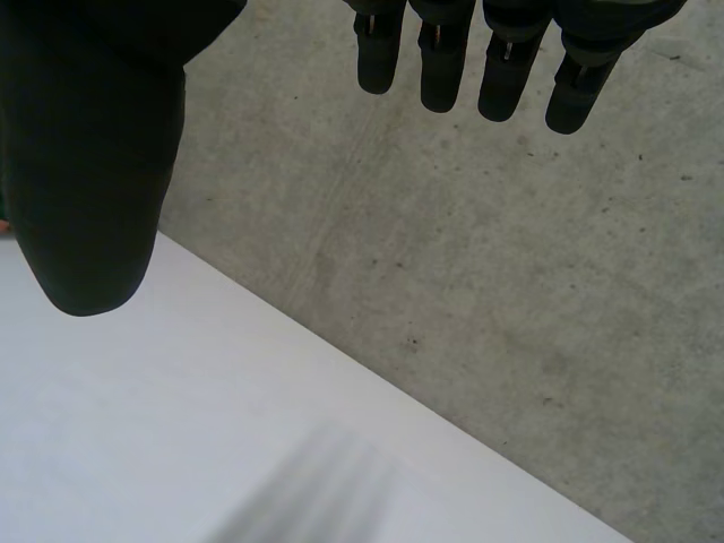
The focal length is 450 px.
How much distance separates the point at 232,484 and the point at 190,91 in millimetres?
651

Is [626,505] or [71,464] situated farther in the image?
[626,505]

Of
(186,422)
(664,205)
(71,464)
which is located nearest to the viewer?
(71,464)

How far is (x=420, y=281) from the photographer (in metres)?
0.666

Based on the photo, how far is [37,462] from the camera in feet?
0.996

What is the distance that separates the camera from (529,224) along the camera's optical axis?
0.610 m

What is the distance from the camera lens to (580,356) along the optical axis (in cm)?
60.4

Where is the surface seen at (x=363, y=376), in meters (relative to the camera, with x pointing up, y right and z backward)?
(-0.163, 0.008, -0.673)

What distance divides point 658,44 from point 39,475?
75.8 centimetres

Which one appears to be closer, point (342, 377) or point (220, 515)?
point (220, 515)

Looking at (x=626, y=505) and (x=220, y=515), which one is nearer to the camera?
(x=220, y=515)

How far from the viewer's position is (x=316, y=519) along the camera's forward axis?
37.1cm

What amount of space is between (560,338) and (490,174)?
9.69 inches

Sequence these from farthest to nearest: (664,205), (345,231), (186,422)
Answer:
(345,231)
(664,205)
(186,422)

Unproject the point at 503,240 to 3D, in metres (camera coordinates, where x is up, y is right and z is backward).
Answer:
(0.038, 0.204, -0.623)

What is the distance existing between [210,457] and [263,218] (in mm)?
437

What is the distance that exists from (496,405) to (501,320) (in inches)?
4.95

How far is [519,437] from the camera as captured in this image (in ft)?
2.098

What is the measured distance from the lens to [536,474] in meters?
0.636

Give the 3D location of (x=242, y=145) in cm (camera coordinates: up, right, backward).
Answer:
(20.3, -19.2, -73.9)

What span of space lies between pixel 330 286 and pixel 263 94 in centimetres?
33.0

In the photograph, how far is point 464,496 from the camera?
19.92 inches

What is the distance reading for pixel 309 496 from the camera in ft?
1.282
